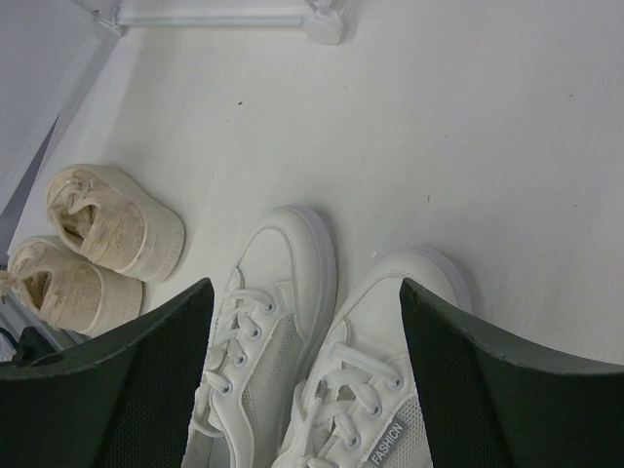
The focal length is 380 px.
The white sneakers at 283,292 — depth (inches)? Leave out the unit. 10.4
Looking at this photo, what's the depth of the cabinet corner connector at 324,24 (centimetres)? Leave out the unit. 33.2
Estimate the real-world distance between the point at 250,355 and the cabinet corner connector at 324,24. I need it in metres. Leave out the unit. 0.281
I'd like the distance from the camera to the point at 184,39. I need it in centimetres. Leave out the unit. 48.0
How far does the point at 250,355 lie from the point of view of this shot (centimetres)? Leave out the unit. 24.6
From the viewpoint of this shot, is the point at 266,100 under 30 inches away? yep
